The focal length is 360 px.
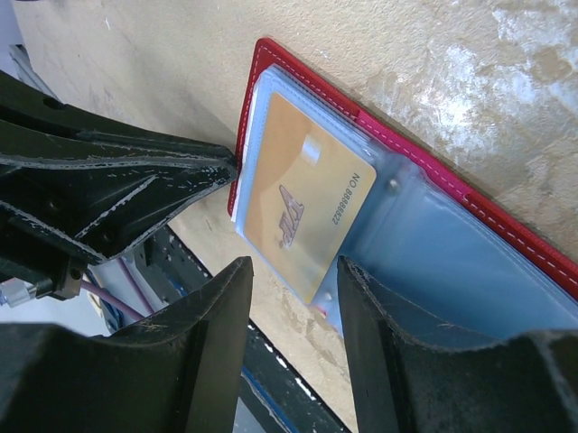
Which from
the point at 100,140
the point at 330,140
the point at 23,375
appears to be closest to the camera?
the point at 23,375

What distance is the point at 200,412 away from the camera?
74mm

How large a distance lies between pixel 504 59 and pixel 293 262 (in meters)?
0.113

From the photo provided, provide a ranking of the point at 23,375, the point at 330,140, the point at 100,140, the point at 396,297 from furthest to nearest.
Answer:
the point at 100,140 → the point at 330,140 → the point at 396,297 → the point at 23,375

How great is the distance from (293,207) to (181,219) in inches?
6.31

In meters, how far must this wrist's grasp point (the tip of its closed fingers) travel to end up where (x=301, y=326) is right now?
0.075

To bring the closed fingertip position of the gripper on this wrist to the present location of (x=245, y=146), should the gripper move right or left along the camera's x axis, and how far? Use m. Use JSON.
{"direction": "left", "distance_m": 0.023}

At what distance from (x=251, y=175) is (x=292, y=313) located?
3.53 inches

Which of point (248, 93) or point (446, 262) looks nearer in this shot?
point (446, 262)

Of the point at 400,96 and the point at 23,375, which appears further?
the point at 400,96

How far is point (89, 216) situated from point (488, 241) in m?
0.165

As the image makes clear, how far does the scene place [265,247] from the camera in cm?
18.2

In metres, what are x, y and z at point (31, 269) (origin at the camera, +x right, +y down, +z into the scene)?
(-0.118, 0.021, 0.156)

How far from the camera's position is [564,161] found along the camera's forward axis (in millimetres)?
86

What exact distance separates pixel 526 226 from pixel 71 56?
39.3 centimetres

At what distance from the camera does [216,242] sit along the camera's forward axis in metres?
0.251

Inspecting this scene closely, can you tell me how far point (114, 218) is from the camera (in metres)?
0.177

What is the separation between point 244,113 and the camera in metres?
0.164

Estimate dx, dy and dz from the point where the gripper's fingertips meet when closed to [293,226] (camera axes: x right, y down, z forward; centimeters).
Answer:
(0.0, -1.6, 0.7)

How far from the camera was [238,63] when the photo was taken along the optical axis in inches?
6.31

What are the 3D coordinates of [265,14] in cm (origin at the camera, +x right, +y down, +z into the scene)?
(-1.2, -8.1, 13.8)

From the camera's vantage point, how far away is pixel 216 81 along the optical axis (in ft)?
0.584

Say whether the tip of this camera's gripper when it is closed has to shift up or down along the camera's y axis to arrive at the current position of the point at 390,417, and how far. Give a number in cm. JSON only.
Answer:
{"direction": "down", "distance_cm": 2.1}

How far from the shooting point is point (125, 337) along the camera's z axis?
0.220 ft

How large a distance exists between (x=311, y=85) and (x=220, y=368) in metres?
0.098

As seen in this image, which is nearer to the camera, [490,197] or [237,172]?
[490,197]

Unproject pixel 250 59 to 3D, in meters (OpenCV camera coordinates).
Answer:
(-0.020, -0.070, 0.153)
